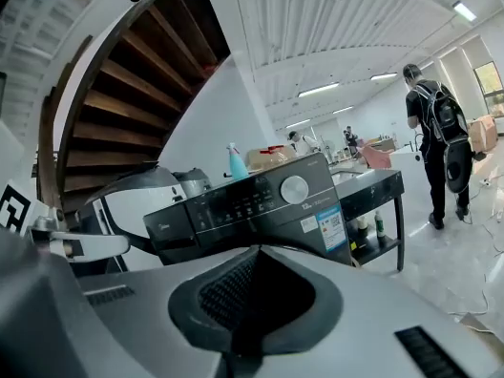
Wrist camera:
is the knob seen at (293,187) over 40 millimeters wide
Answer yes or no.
yes
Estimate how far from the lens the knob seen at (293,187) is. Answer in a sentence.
It's 319 millimeters away.
